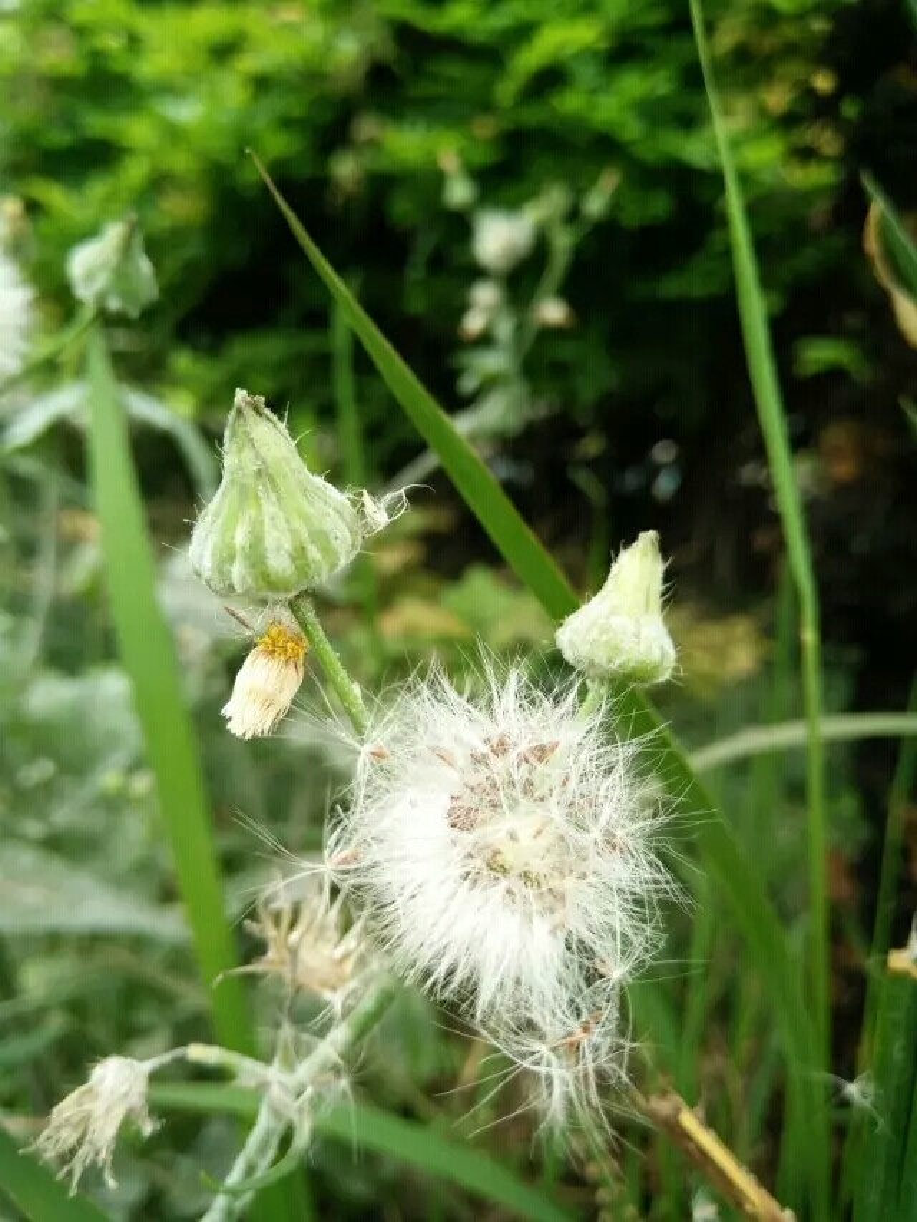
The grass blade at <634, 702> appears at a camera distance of 169 mm.
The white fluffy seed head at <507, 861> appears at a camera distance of 164 mm.
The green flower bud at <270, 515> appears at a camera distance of 154 mm.
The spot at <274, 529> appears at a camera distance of 154 mm.
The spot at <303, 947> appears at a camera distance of 156 mm.
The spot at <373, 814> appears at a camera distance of 164 mm.
